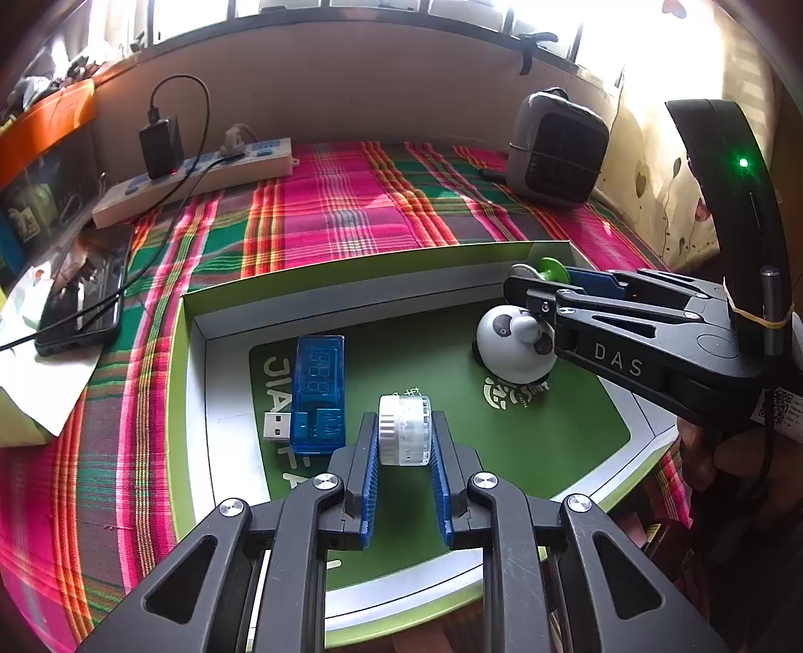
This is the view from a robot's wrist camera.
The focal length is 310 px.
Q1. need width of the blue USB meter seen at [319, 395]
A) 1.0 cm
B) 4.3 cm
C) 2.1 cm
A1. C

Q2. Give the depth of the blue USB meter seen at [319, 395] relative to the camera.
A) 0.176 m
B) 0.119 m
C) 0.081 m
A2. B

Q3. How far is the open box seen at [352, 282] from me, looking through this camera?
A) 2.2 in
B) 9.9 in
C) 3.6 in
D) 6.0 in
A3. D

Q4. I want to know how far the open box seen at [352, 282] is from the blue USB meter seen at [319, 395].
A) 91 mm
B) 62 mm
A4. B

